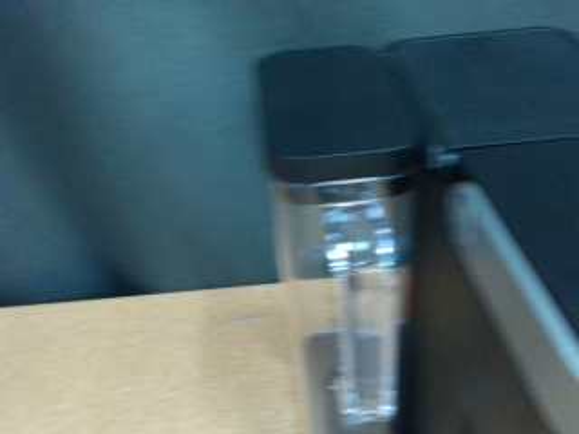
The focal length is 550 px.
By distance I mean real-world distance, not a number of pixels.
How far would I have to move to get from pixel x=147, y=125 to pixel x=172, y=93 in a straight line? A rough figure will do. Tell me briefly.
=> Close to 0.04m.
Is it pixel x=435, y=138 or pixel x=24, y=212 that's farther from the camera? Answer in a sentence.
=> The farther one is pixel x=24, y=212.
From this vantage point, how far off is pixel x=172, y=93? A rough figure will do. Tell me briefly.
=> 0.47m, roughly.
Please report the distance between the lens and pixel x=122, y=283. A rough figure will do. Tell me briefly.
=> Around 0.61m.
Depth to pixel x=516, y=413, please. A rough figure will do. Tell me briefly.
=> Around 0.21m.
